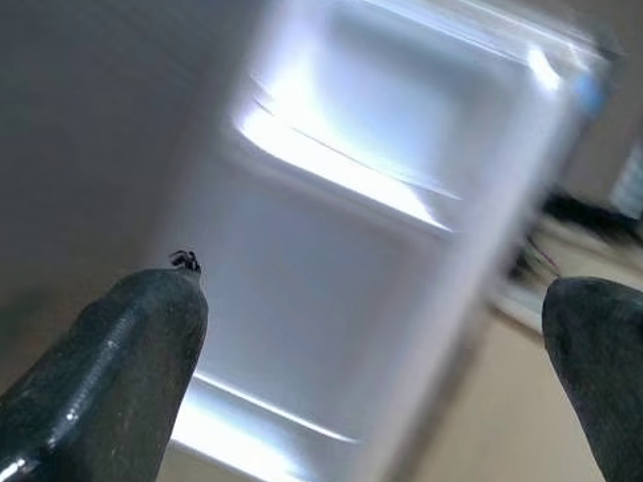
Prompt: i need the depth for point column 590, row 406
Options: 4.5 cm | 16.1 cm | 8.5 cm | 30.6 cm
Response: 8.5 cm

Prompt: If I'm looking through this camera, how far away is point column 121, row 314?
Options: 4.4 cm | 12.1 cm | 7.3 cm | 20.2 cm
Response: 7.3 cm

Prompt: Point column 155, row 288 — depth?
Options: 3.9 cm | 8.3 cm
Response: 8.3 cm

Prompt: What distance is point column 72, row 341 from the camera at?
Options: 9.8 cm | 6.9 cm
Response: 6.9 cm

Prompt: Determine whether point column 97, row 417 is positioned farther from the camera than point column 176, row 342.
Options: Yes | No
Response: No

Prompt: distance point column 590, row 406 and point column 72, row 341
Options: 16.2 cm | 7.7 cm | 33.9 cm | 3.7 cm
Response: 7.7 cm

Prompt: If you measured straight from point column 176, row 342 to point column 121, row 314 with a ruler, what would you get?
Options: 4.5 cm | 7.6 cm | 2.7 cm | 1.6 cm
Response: 1.6 cm

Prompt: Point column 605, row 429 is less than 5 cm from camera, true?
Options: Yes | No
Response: No

